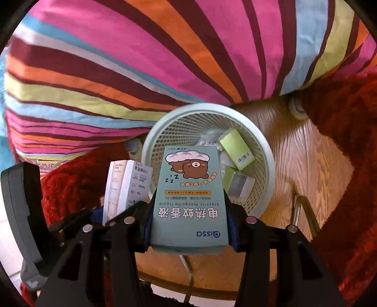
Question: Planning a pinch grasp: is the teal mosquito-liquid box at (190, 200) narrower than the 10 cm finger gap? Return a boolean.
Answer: true

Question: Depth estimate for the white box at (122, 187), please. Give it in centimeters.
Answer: Approximately 13.7 cm.

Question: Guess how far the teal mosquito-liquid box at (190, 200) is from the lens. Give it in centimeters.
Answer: Looks like 9.0 cm.

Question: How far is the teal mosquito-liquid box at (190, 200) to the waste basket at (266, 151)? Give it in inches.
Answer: Somewhere around 6.2 in.

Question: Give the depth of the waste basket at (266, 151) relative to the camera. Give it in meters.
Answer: Roughly 0.193 m.

